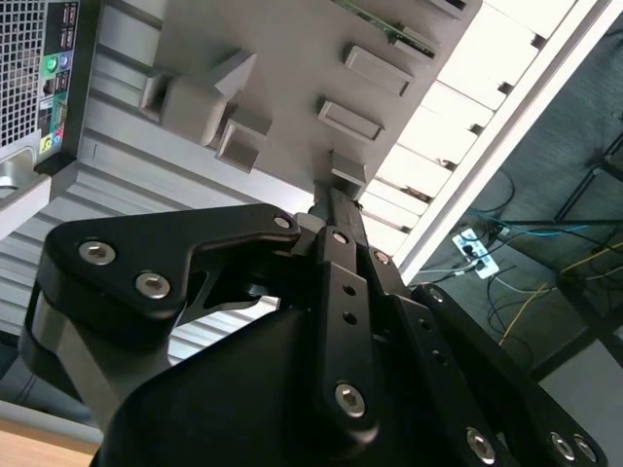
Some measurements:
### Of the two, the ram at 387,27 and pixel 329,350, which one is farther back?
ram at 387,27

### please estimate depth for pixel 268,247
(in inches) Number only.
4.4

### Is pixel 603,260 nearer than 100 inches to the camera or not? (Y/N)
Y

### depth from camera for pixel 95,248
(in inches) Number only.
3.0

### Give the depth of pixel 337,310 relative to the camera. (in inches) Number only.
3.4

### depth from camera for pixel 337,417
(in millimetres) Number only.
61

